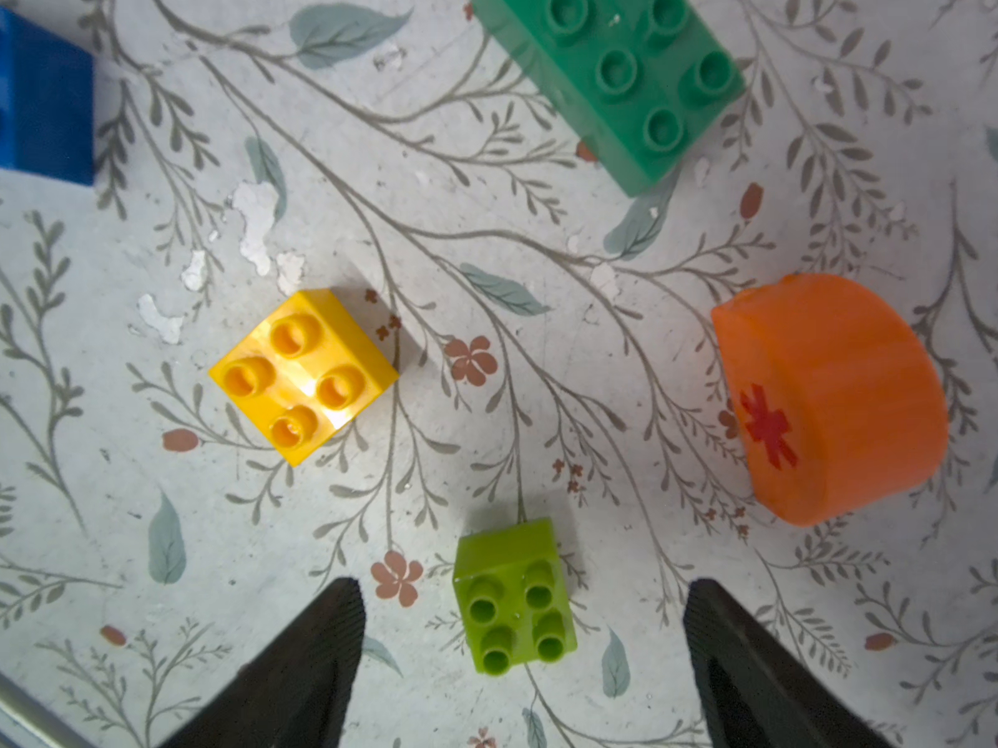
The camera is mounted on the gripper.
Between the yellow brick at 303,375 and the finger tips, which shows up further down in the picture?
the finger tips
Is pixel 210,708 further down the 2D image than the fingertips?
yes
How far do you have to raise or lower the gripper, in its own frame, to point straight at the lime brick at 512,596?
2.4 cm down
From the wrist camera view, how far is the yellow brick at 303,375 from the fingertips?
approximately 7.6 cm
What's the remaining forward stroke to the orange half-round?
approximately 2.4 cm
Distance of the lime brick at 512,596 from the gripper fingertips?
approximately 3.1 cm
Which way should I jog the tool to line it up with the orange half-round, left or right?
right
